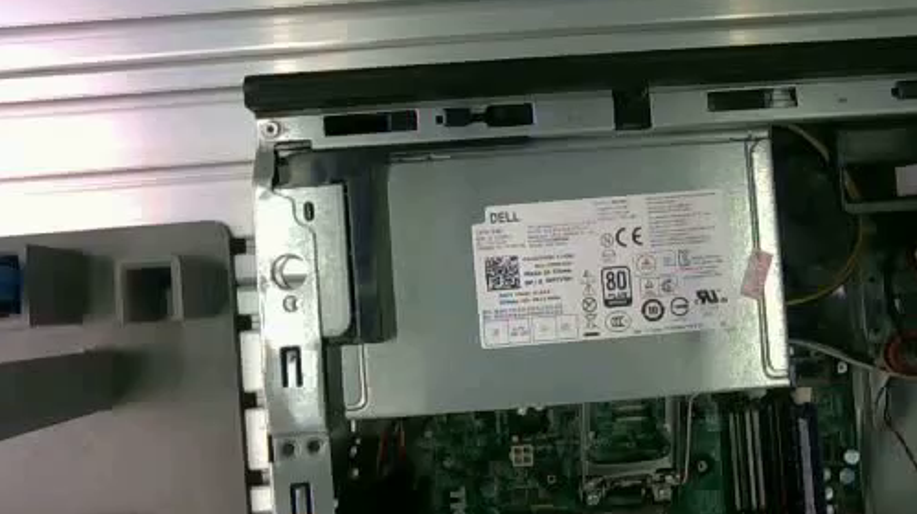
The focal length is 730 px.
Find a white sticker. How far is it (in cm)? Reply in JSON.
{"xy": [598, 268], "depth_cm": 22.0}
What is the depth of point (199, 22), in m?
0.38
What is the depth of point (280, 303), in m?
0.20
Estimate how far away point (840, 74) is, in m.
0.21
